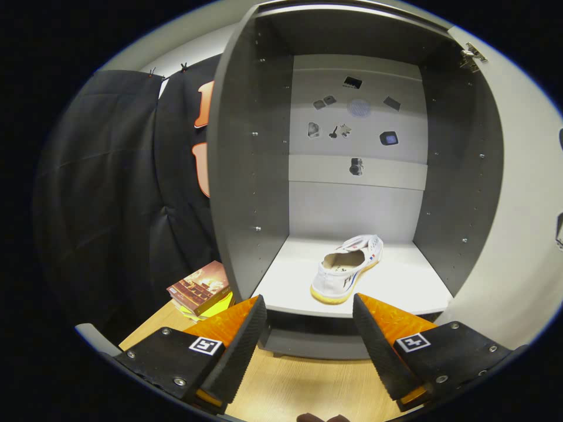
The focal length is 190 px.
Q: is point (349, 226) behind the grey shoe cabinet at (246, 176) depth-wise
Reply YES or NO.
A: YES
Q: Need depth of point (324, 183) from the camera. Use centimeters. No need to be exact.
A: 46
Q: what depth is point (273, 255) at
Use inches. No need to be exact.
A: 16
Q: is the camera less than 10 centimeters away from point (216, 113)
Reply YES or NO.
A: NO
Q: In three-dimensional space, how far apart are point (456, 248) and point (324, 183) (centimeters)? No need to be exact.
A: 34
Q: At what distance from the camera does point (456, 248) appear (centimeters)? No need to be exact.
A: 22
